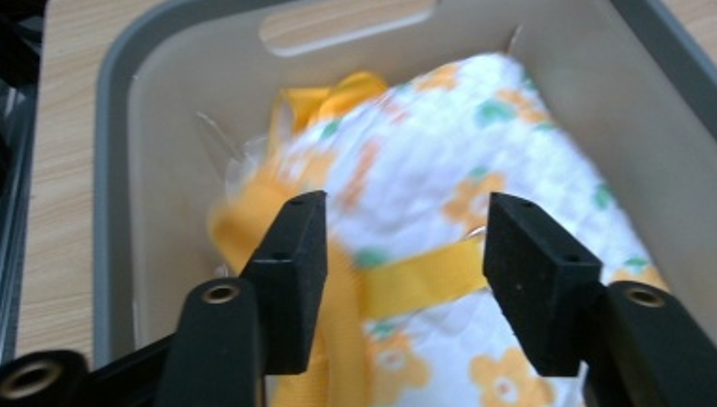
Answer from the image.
Q: More than 13 centimeters between the camera and the spot at x=292, y=345? Write 1 for yes and 0 for no.
A: 0
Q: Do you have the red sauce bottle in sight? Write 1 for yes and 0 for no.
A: 0
Q: the depth at the bag near x=441, y=164? Tell me briefly.
A: Estimated at 16.0 centimeters.
Q: At which pixel can you see a yellow strap, and how far away, in cm?
A: x=416, y=279, 15.3 centimeters
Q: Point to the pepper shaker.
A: I can't find the pepper shaker in this picture.
Q: Find the bin and give the pixel.
A: x=147, y=164
